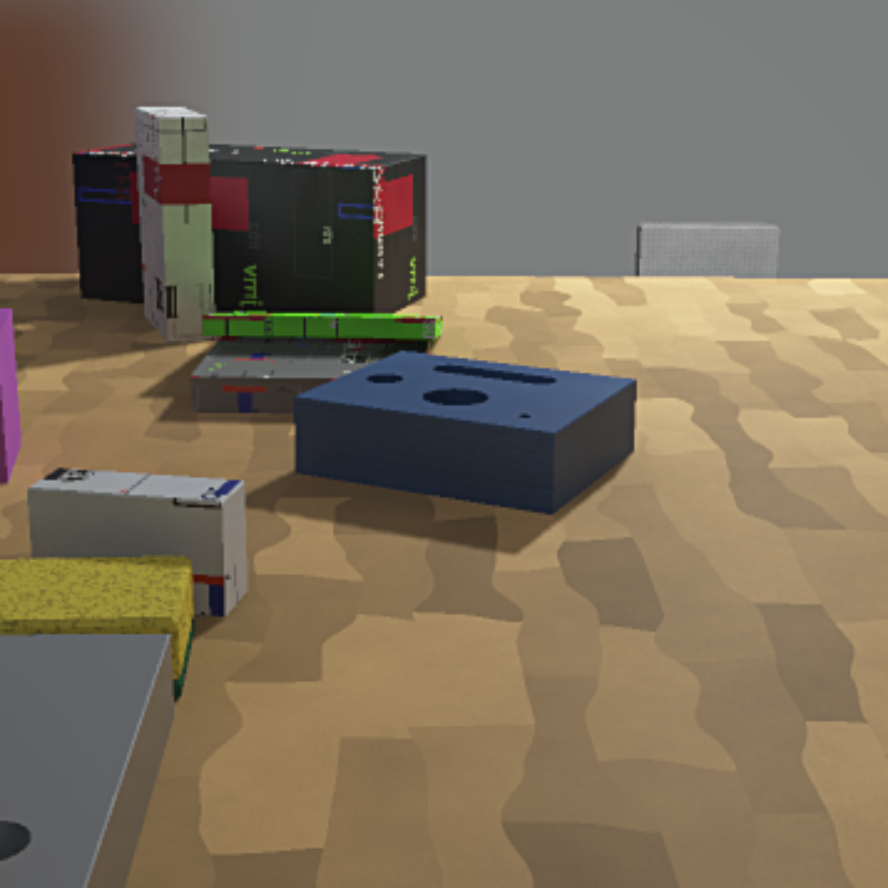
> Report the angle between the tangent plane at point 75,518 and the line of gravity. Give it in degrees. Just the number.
0
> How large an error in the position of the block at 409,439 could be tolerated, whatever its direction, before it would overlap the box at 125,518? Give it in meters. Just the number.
0.131
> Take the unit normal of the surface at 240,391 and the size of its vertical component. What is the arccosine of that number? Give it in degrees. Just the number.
89
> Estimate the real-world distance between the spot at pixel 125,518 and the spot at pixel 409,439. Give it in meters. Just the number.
0.166
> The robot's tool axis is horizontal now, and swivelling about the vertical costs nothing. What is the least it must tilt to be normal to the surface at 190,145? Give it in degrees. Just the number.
0
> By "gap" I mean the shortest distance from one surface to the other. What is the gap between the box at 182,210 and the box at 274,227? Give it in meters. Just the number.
0.017
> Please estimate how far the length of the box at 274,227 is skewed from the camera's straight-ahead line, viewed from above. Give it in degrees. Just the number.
71
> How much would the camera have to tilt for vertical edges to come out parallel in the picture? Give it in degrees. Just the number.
17
